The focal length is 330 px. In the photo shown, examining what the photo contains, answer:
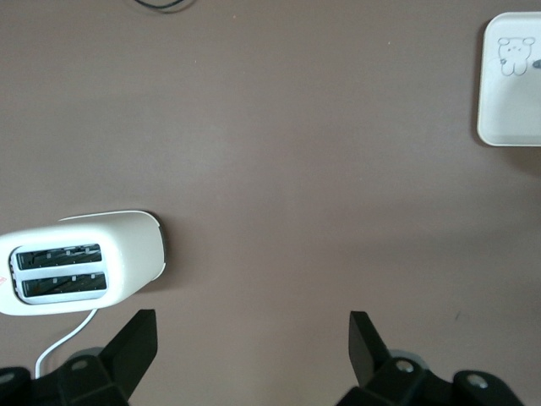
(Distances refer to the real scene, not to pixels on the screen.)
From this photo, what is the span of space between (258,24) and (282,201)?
1.040 ft

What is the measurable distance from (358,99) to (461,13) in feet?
0.74

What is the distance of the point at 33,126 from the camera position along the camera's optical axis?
1.995 feet

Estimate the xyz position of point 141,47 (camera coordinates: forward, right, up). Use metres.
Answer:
(0.586, -0.237, 0.286)

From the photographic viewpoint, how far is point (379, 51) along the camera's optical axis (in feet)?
1.87

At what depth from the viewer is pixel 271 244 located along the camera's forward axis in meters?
0.61

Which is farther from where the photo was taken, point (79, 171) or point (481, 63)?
point (79, 171)

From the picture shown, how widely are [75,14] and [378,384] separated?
29.15 inches

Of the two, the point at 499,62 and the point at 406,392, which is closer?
the point at 406,392

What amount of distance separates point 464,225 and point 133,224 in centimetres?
58.2

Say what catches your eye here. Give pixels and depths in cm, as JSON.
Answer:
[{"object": "tray", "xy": [511, 85], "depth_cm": 56.1}]

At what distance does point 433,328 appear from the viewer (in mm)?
612

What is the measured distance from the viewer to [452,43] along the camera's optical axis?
563 mm

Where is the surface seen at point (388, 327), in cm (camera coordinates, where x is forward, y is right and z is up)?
(61.5, 21.8, -22.9)

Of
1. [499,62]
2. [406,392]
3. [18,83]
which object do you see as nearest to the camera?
[406,392]

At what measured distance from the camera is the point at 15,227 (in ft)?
2.06

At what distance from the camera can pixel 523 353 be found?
1.996 feet

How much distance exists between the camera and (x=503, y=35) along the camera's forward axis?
55.4 cm
